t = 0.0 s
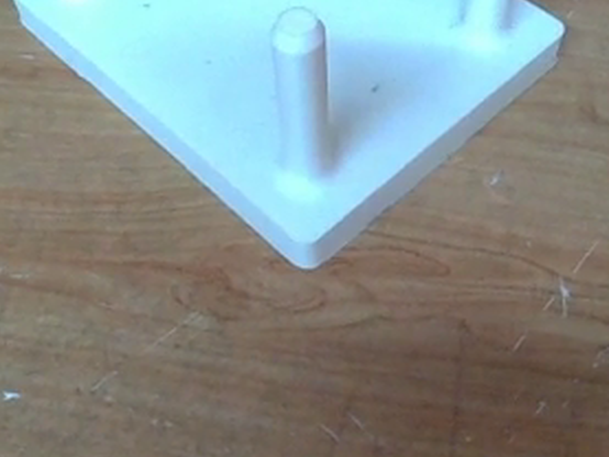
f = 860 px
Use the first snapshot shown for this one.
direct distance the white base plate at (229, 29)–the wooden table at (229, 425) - 13.6 centimeters
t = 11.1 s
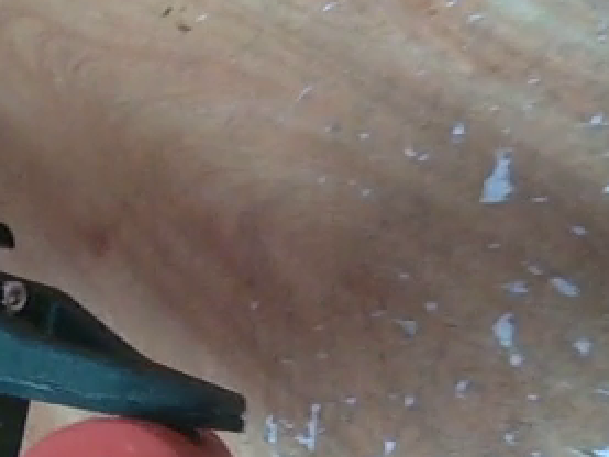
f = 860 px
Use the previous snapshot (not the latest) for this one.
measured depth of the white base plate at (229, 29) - 29.4 centimeters
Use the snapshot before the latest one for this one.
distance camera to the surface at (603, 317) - 24.6 centimeters
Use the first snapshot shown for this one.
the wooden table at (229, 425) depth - 23.3 centimeters
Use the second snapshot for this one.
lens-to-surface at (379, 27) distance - 33.8 centimeters
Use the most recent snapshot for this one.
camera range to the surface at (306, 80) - 34.5 centimeters
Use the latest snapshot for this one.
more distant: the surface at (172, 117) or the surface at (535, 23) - the surface at (172, 117)
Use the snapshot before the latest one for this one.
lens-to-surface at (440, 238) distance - 26.3 centimeters
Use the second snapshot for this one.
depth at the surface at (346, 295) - 30.3 centimeters
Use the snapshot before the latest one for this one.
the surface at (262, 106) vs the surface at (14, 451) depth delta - 4.4 centimeters
